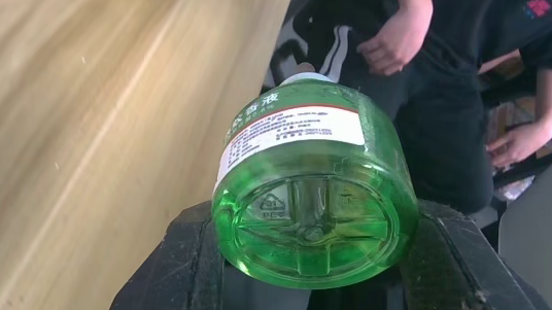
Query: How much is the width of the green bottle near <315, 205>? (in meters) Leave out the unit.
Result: 0.043
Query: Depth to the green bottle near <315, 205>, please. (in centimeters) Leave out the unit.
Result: 8.5
